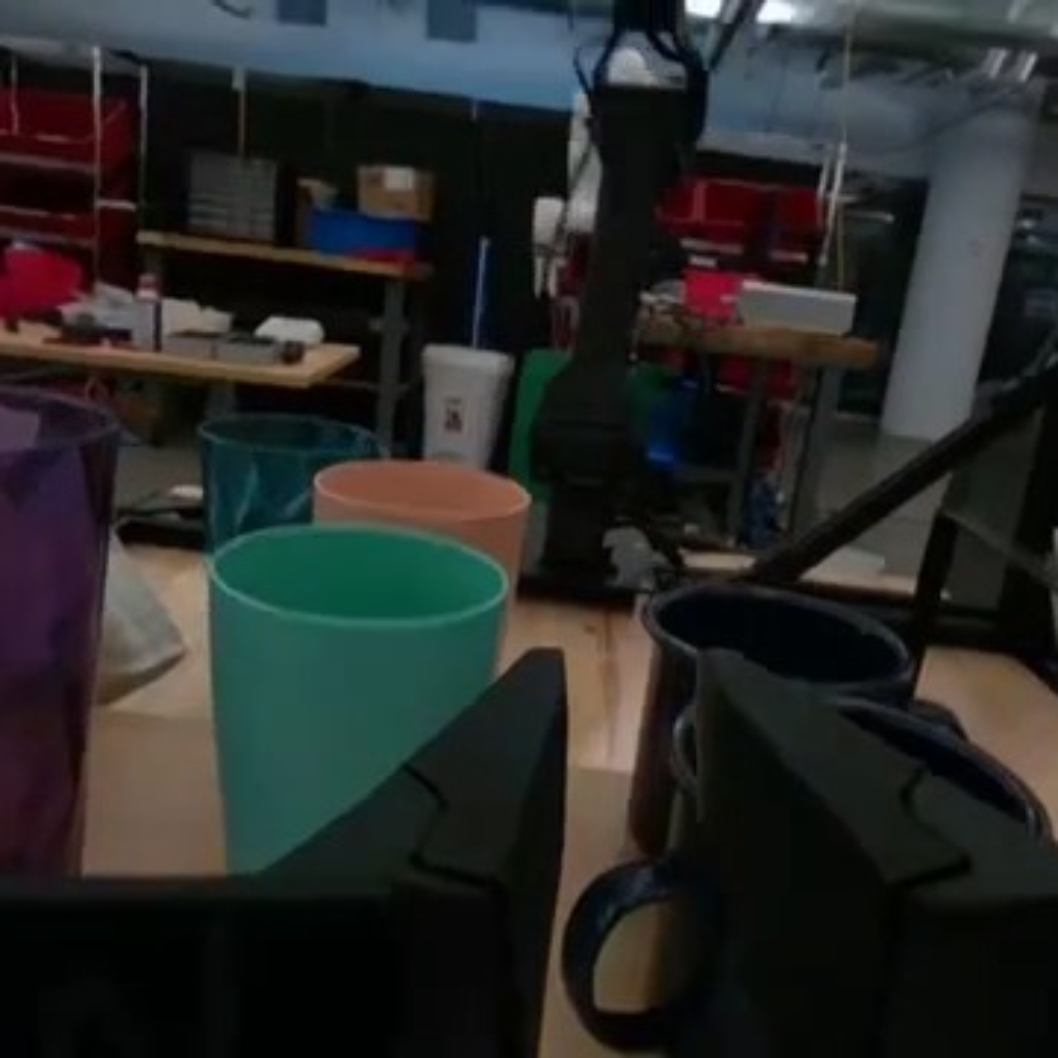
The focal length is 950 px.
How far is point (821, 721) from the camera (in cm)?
8.4
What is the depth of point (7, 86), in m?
3.447
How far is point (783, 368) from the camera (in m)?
3.403
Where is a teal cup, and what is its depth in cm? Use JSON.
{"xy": [336, 724], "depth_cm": 22.4}
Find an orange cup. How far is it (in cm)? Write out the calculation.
Location: (362, 486)
Opposite edges: (324, 470), (525, 537)
Apparent size = sqrt((525 - 324)^2 + (537 - 470)^2) = 212 px
Real size ≈ 7.8 cm
Depth = focal length * real size / apparent size = 950 * 7.8 / 212 = 35.0 cm
